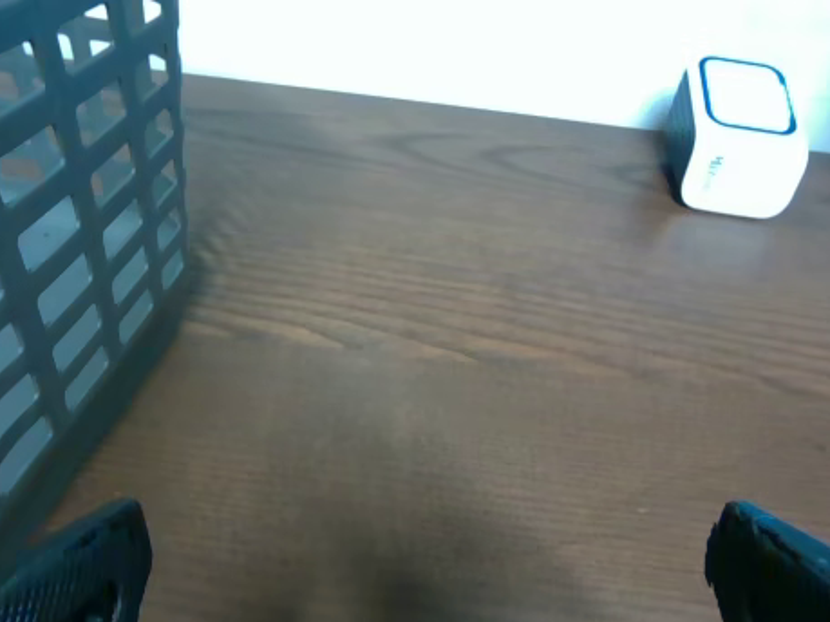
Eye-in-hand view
For the fingers to point straight at the basket near (x=17, y=219), how much horizontal and vertical travel is needed? Answer: left: 113 millimeters / up: 28 millimeters
By how much should the gripper move forward to bring its tips level with the basket near (x=17, y=219)? Answer: around 87 millimeters
